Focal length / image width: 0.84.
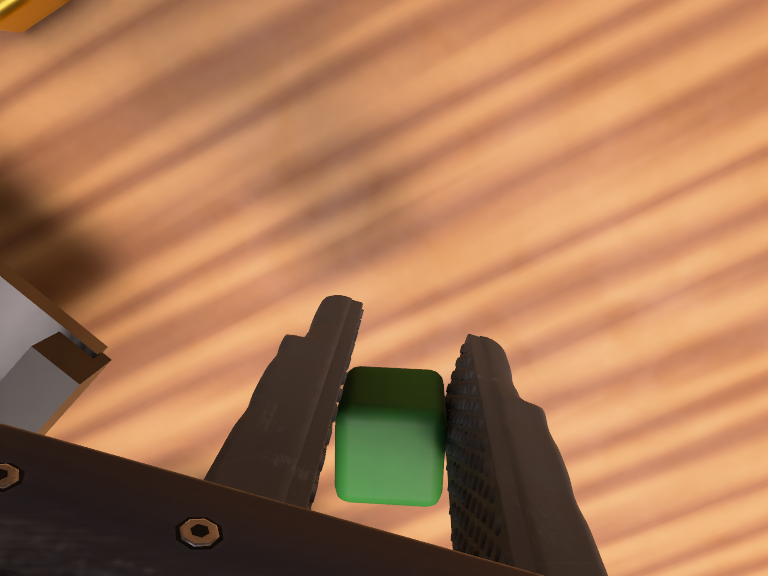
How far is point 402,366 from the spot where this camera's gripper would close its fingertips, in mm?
92

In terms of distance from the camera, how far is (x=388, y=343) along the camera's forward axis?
0.273 meters

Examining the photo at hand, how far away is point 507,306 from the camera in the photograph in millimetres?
265

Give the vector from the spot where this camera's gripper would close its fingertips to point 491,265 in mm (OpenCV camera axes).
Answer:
(38, -28, 76)

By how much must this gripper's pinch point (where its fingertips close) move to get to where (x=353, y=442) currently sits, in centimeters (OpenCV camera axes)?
(-1.3, 1.9, -2.5)

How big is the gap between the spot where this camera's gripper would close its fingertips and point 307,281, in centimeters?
9.3

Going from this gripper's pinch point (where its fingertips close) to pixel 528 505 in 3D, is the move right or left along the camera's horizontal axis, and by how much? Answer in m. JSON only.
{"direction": "right", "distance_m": 0.018}

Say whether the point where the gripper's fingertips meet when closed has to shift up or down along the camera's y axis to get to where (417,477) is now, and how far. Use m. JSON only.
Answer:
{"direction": "down", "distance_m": 0.028}

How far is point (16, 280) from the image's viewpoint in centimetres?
21.5

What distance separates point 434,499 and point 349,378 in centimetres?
3.9

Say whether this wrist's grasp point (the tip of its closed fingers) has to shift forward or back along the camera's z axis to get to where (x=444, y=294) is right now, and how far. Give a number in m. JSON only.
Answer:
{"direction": "forward", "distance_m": 0.081}

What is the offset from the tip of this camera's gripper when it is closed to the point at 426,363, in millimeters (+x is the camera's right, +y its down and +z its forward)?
(12, 13, 90)

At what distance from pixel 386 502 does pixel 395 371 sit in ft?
0.115

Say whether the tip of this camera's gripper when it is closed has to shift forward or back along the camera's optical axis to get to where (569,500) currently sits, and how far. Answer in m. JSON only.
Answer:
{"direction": "back", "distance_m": 0.073}

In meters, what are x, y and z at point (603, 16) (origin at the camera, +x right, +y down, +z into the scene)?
(0.079, -0.097, 0.232)

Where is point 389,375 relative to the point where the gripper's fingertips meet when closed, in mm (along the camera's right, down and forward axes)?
(-4, 5, -7)

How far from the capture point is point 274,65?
0.798 ft

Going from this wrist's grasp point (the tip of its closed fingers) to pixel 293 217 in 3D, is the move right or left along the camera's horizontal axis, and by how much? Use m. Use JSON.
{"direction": "left", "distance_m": 0.042}

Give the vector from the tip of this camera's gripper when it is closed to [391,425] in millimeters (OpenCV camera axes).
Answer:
(-4, 15, -26)

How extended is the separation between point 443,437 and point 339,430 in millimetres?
26
